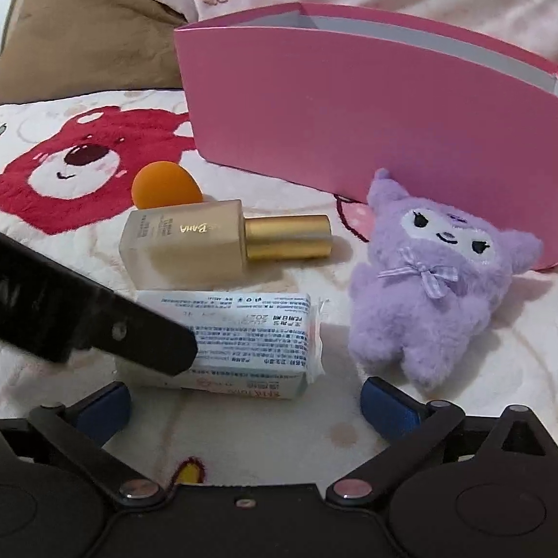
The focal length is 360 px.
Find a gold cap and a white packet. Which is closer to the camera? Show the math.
Gold cap: at (290, 238), depth ≈ 17.8 cm
White packet: at (249, 335), depth ≈ 12.8 cm
Comparison: 12.8 < 17.8
Answer: white packet
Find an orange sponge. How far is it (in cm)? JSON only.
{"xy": [165, 190], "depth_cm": 20.2}
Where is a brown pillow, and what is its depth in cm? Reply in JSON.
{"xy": [89, 30], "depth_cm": 40.1}
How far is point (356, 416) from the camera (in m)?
0.124
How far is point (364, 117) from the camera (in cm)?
17.5
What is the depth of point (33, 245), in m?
0.213
